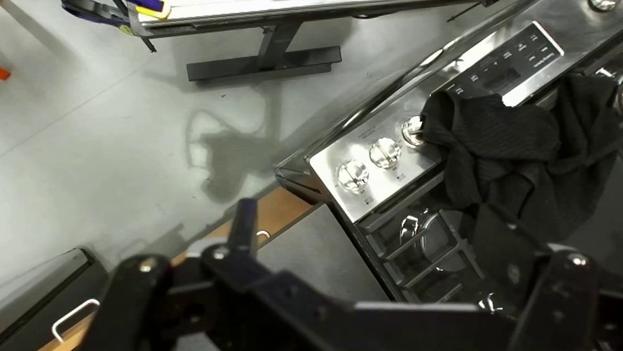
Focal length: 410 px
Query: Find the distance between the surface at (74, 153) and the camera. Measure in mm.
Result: It's 1506 millimeters away.
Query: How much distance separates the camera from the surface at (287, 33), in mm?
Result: The depth is 1111 millimeters.
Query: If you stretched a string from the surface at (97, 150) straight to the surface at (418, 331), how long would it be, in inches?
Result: That's roughly 65.5 inches.
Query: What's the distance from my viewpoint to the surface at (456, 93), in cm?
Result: The camera is 71.9 centimeters from the surface at (456, 93).
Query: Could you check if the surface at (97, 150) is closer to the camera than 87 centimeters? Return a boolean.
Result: false
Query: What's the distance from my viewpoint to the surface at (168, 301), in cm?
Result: The surface at (168, 301) sits about 10.3 centimeters away.
